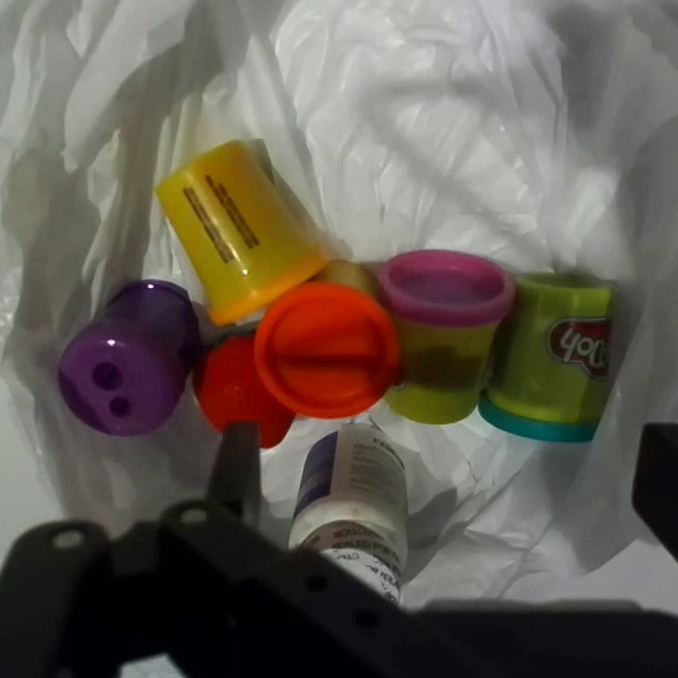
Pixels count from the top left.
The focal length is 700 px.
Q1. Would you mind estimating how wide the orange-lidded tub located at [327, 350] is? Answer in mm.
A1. 51 mm

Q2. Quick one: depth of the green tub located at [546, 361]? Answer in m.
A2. 0.26 m

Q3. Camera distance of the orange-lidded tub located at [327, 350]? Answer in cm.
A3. 25 cm

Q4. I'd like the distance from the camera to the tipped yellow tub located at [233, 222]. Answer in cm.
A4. 25 cm

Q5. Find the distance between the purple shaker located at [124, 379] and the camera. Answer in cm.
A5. 26 cm

